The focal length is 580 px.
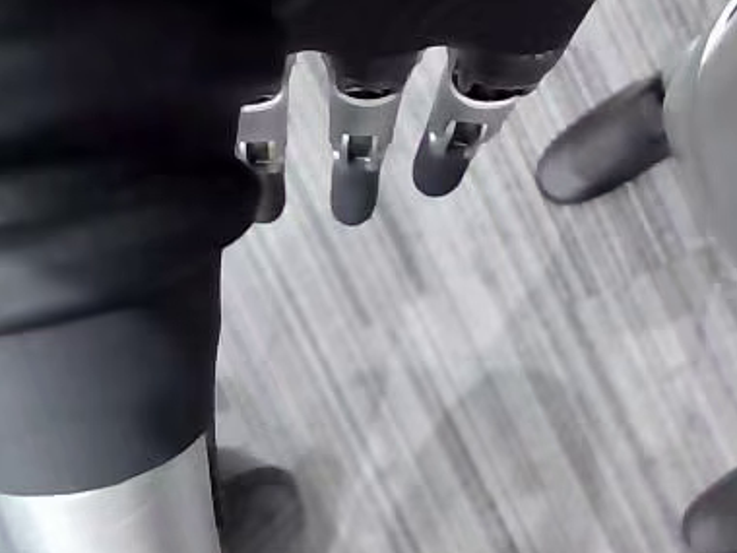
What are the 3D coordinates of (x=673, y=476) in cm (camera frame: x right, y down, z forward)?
(28.9, 19.5, 60.5)

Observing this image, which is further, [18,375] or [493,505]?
[493,505]

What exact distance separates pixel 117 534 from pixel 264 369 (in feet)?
2.16

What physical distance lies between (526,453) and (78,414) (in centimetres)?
63.7

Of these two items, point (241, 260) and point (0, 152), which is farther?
point (241, 260)

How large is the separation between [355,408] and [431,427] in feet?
0.29

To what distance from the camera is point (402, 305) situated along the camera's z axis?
25.86 inches

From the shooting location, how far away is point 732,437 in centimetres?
59.1

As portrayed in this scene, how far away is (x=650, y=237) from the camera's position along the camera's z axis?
596mm

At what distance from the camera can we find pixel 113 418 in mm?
56

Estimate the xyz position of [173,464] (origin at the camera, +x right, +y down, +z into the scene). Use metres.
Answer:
(-0.022, 0.022, 0.063)

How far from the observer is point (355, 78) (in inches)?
5.51

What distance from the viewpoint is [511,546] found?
2.126 feet

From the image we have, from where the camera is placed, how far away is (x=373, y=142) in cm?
17.4

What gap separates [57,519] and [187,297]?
0.096ft

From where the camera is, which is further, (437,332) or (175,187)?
(437,332)

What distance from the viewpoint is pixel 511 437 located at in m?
0.64

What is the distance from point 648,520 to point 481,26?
2.088ft

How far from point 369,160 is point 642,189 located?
480 millimetres

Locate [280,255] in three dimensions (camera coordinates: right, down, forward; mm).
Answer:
(-103, -25, 687)

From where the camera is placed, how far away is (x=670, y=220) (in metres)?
0.59
